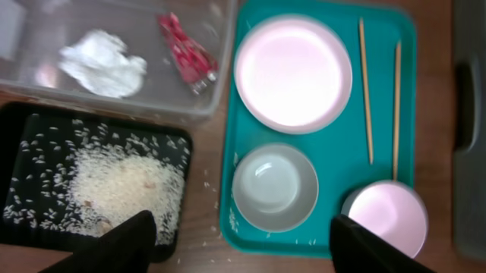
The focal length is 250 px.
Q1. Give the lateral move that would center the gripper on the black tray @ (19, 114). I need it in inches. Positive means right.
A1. -12.7

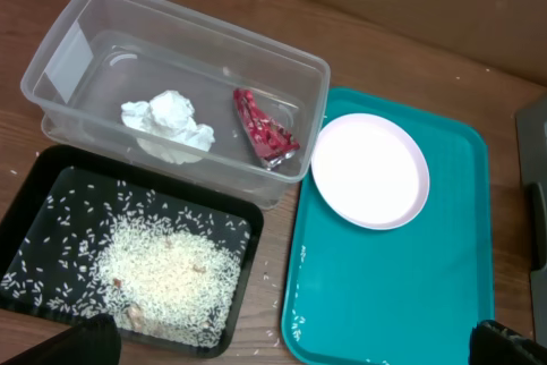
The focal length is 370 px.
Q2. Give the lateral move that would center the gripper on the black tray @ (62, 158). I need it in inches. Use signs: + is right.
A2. -11.0

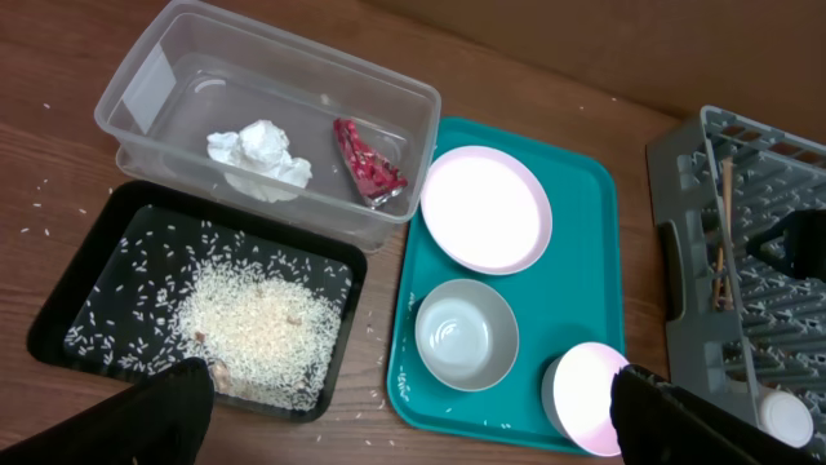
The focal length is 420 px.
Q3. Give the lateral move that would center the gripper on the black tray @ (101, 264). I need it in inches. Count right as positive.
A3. -12.3

